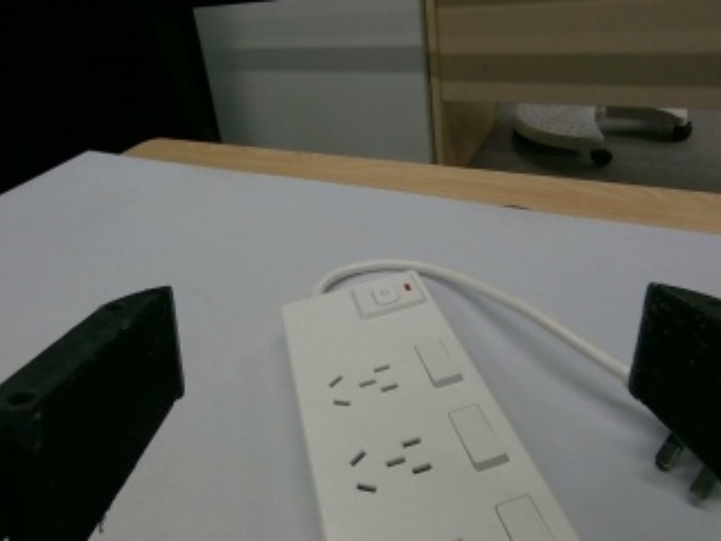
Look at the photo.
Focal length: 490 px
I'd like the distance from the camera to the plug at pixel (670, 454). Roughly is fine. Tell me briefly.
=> 194mm.
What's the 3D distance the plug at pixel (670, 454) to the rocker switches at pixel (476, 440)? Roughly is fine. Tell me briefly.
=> About 77mm, straight-line.
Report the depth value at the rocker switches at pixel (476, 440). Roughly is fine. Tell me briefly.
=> 198mm or so.
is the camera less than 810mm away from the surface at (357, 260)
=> Yes
